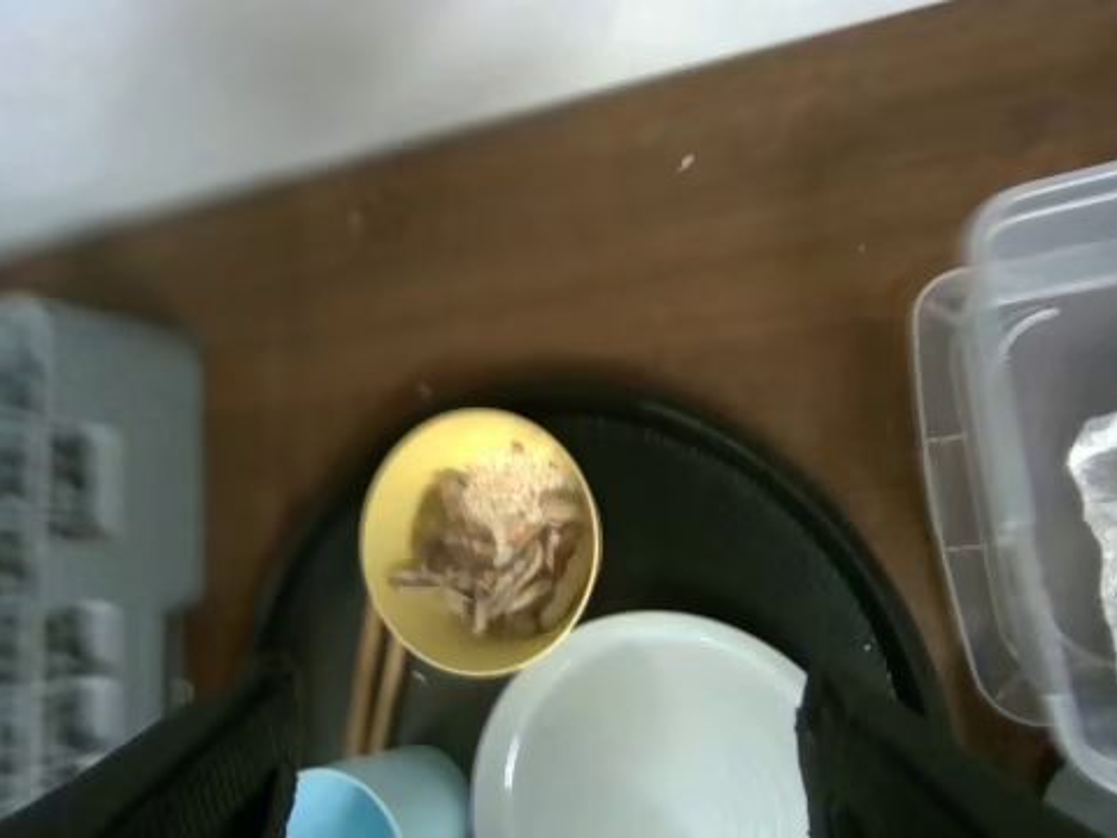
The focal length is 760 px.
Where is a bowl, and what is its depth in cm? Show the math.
Position in the image: (475, 431)
Opposite edges: (390, 452), (569, 631)
Apparent size = sqrt((569 - 390)^2 + (631 - 452)^2) = 253 px
True size: about 12.2 cm
Distance = focal length * true size / apparent size = 760 * 12.2 / 253 = 36.6 cm
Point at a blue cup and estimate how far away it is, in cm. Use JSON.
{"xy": [382, 794], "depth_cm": 31.0}
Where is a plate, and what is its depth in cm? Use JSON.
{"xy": [636, 746], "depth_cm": 35.4}
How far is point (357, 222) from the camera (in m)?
0.463
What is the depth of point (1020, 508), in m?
0.311
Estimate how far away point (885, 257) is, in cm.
35.1
